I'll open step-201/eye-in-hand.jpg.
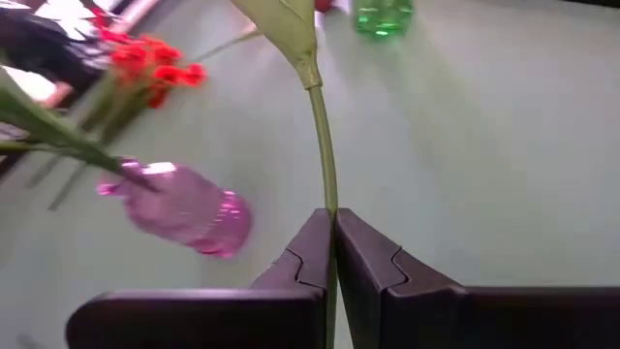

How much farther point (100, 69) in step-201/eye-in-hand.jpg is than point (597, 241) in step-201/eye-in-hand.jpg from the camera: 35.4 cm.
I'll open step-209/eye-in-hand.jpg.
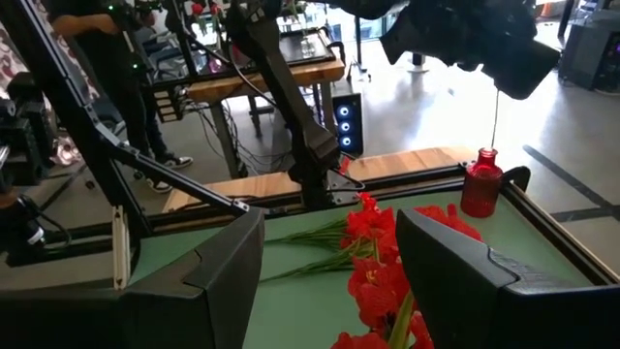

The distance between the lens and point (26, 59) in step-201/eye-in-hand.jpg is 47.6 cm.
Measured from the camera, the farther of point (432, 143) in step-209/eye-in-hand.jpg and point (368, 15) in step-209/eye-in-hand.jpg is point (432, 143) in step-209/eye-in-hand.jpg.
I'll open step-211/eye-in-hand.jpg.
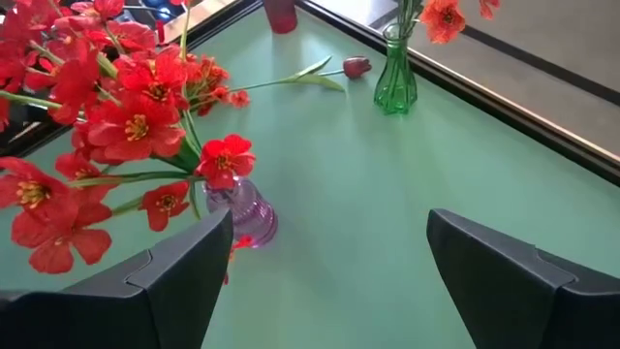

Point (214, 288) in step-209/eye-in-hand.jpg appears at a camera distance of 6.1 cm.
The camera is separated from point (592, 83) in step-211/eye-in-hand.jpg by 141.4 cm.
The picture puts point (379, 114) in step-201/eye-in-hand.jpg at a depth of 30.7 cm.
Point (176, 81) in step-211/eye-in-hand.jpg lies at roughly 14.9 cm from the camera.
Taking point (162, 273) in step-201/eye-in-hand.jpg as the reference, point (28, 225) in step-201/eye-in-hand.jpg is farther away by 15.1 cm.
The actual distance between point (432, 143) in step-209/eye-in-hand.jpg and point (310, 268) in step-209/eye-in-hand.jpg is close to 218.2 cm.
